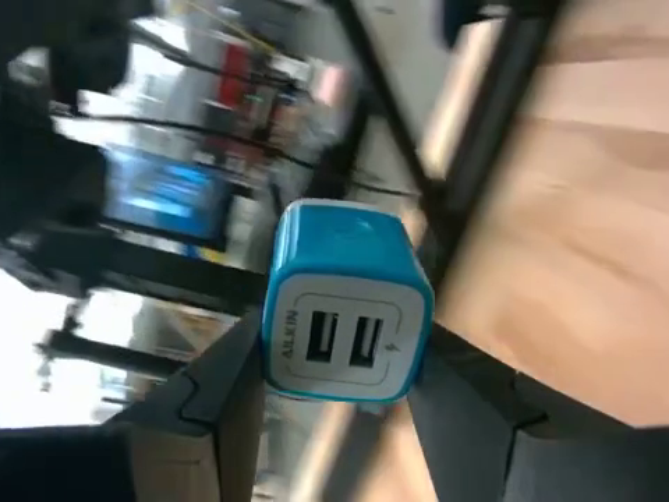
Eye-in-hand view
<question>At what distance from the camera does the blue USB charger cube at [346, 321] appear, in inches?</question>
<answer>~3.5 in</answer>
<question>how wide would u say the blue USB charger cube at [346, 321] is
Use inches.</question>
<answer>~1.3 in</answer>
